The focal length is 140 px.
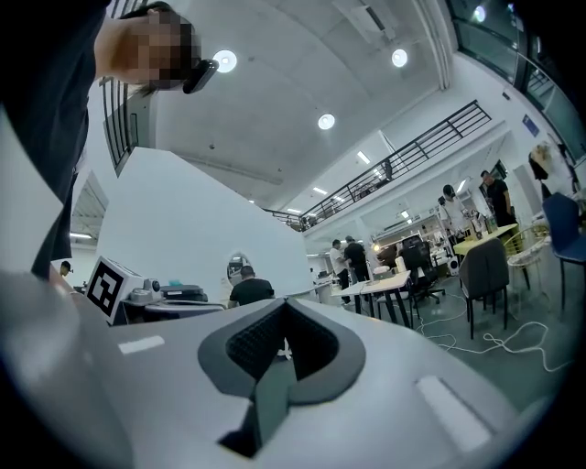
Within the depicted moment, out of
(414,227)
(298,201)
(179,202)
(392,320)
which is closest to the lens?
(392,320)

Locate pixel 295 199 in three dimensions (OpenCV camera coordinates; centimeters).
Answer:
(31.1, -190.8, 781.3)

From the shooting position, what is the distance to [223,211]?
2438 mm

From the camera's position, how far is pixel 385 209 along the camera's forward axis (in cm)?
385.6

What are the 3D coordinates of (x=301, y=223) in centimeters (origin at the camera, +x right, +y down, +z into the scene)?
(53.6, -42.8, 624.0)

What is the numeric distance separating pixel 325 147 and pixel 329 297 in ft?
17.28

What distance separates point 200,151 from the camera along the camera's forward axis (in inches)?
179.87

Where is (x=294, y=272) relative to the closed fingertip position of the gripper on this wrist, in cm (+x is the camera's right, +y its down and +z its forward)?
(10.5, 82.0, 284.7)

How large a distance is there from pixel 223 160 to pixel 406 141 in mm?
6711

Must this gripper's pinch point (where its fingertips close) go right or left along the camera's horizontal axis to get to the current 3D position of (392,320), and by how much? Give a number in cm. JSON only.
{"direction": "right", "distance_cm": 87.5}

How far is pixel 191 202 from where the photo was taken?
6.791 ft

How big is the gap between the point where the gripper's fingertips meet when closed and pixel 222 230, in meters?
2.48

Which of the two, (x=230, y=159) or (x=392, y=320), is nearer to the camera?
(x=392, y=320)

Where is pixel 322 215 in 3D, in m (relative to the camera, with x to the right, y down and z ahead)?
(1.399, -0.714, 5.784)

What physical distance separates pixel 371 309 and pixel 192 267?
244.6 centimetres

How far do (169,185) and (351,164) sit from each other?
6749 mm

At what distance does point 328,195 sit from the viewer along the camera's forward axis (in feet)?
25.90

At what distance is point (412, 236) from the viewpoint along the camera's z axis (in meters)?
1.75

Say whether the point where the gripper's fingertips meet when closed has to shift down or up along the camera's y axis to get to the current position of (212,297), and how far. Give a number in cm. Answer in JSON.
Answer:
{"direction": "down", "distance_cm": 91.1}

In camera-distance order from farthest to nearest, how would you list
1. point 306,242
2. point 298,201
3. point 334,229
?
point 298,201
point 306,242
point 334,229

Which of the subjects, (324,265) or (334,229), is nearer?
(334,229)

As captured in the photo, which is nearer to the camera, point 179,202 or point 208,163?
point 179,202

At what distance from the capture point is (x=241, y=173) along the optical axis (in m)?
5.95

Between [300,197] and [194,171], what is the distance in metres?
6.07

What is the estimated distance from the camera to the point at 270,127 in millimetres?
4275

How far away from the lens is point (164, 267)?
4.917ft

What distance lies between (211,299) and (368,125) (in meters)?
6.20
